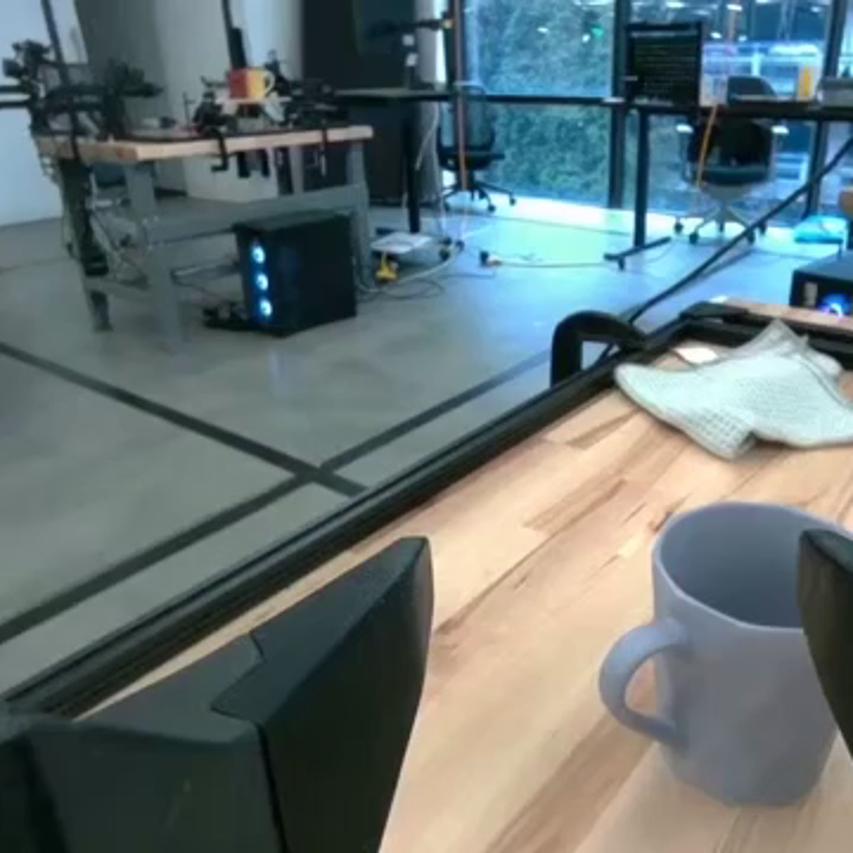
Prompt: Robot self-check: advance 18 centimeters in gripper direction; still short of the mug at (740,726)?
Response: No

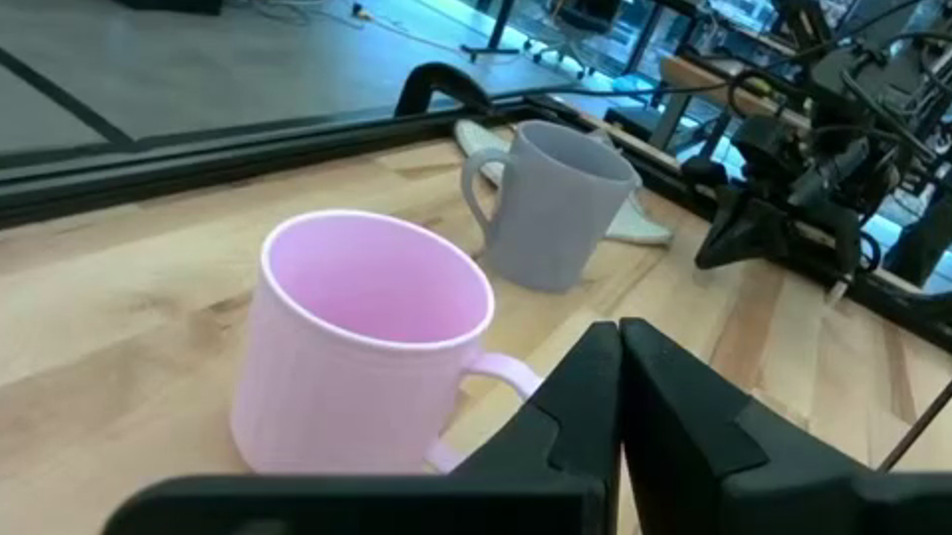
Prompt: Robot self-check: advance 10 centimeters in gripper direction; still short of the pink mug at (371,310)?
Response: Yes

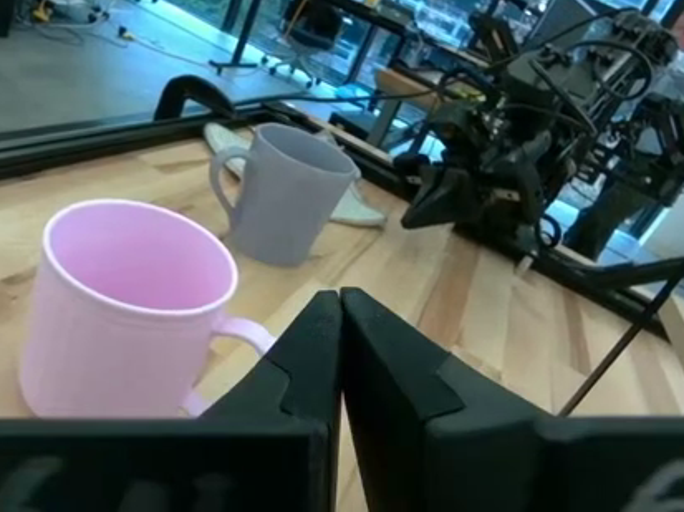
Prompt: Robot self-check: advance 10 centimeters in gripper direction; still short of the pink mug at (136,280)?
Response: Yes

